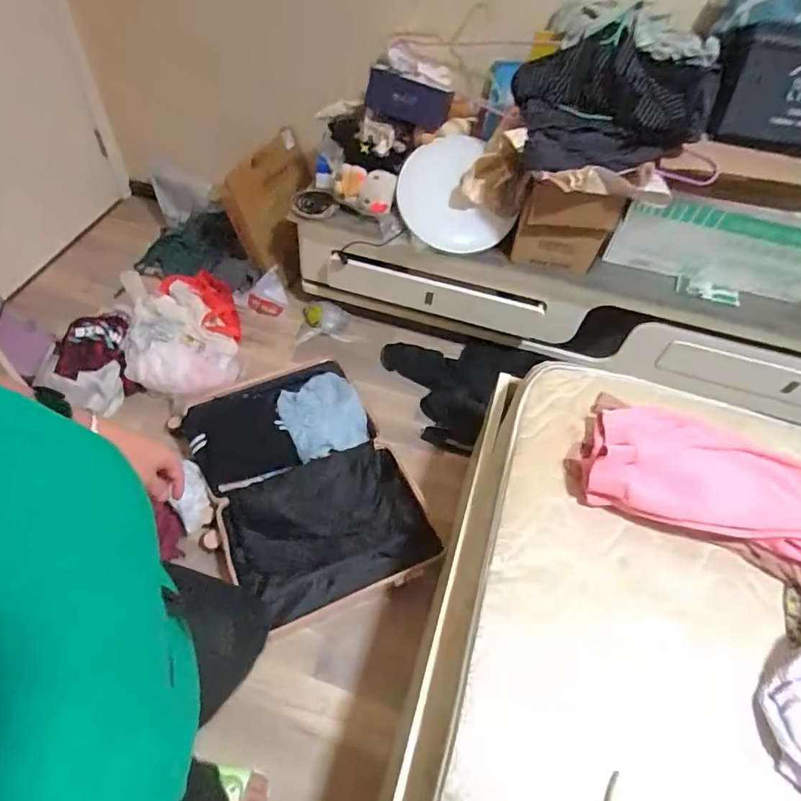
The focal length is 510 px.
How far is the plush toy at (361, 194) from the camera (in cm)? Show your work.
Edge pixels: (334, 185), (394, 196)
True size ≈ 18.9 cm
Size in the image = √((394 − 334)² + (196 − 185)²) = 61 px
Distance from the camera = focal length × true size / size in the image = 510 × 18.9 / 61 = 158.0 cm
